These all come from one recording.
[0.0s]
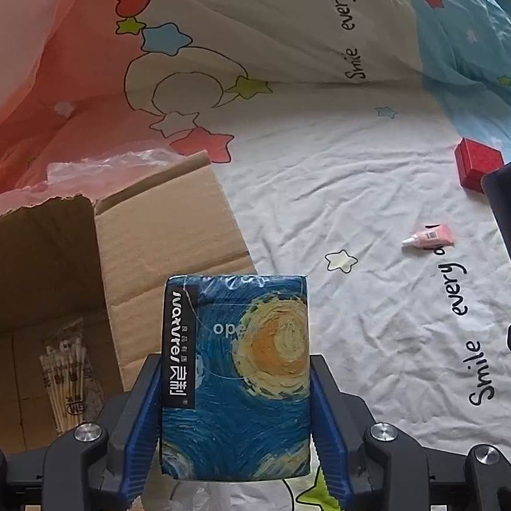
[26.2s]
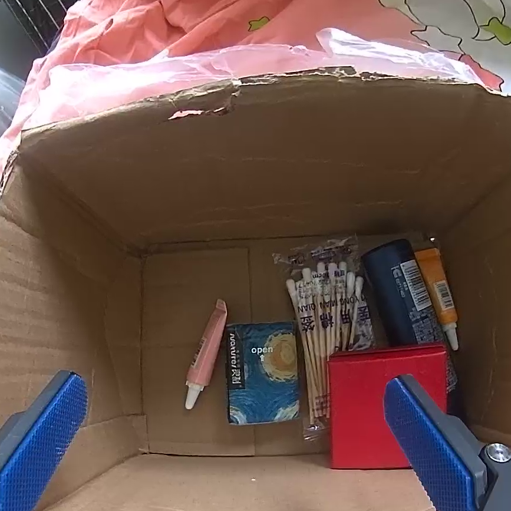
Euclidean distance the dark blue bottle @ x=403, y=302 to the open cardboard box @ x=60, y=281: 19.4 cm
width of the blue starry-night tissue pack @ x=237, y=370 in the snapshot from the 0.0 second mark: 4.4 cm
